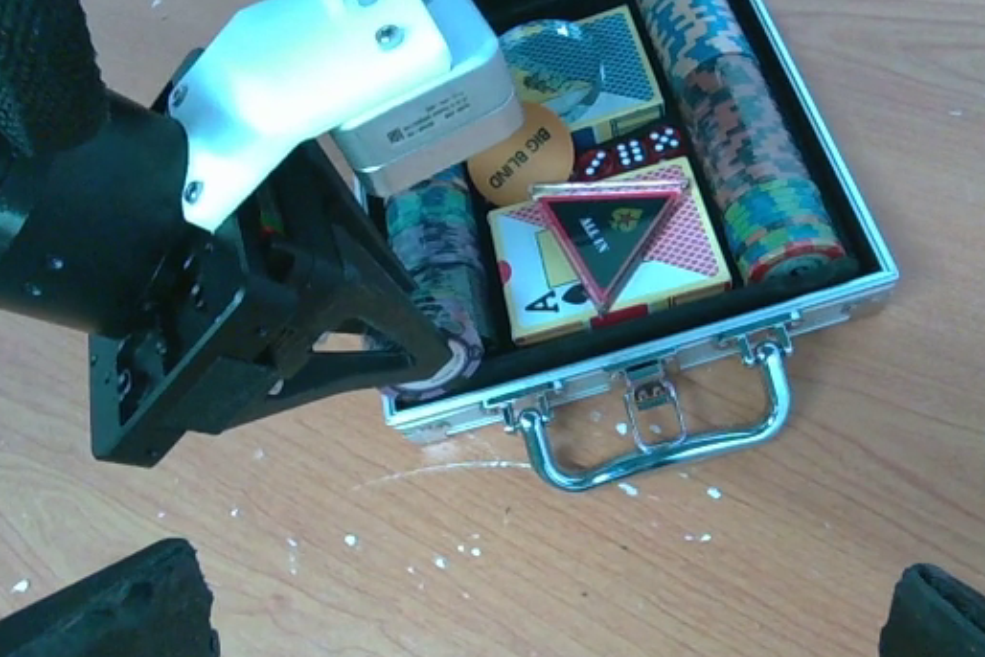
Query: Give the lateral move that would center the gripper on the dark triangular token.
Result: right by 0.022 m
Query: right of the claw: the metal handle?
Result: yes
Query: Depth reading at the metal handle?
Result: 0.290 m
